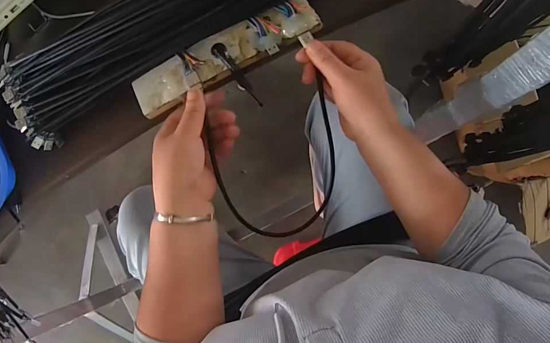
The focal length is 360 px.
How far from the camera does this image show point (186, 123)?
0.351 m

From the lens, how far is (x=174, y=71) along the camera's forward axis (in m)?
0.384

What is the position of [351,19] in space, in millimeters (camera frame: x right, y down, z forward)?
(102, -195, 418)

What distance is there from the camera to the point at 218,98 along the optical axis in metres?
0.389

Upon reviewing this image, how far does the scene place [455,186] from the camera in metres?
0.340

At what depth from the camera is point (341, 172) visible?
0.521 metres

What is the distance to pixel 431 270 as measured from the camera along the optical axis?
0.867ft

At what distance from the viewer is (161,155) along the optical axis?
34.8 centimetres

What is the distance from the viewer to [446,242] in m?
0.346

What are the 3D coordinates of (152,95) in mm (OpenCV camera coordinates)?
(-140, -90, 386)

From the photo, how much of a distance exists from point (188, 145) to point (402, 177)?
0.726 ft

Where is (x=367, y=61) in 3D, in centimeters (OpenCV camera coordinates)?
(10.0, -11.6, 35.5)

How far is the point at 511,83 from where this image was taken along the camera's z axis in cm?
30.9

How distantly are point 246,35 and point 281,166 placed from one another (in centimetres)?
68.0

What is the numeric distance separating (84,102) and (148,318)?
0.264 m
